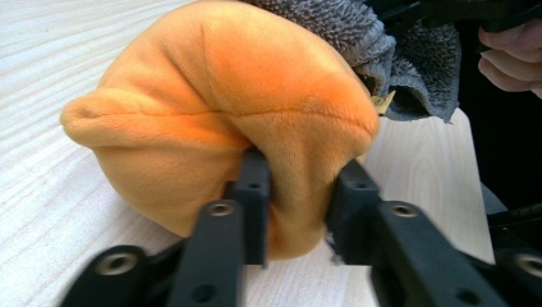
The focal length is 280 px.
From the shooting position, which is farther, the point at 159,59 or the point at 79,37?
the point at 79,37

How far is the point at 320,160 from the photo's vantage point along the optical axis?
0.083m

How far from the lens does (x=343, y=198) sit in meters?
0.075

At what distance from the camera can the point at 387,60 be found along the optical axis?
4.89 inches

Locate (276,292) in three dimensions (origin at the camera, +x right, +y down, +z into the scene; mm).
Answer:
(3, 72, 144)

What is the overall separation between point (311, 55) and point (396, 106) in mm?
104

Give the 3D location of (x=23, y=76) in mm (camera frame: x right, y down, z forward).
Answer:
(-159, -50, 177)

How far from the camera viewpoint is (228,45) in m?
0.081

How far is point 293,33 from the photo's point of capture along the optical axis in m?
0.081

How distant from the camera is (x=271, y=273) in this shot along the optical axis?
0.492ft

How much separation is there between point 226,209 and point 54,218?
115 mm

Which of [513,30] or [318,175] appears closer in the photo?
[318,175]

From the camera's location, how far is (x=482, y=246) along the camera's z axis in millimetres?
222

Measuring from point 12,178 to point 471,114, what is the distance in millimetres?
497

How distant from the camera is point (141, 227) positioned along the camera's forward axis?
0.468 feet

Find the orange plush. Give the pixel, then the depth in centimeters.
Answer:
(219, 108), 8.9 centimeters

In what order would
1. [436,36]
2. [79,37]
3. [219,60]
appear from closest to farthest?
[219,60] < [436,36] < [79,37]

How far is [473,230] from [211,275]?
0.261m
